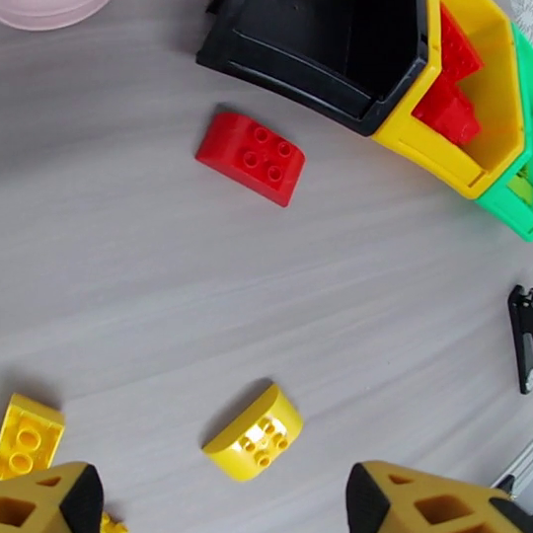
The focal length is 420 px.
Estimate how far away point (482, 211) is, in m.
0.33
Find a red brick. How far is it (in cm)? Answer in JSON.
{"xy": [251, 156], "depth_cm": 22.1}
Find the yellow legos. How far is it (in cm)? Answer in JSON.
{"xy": [254, 433], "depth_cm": 23.6}
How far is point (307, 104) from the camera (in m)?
0.22
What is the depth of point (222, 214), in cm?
23.9
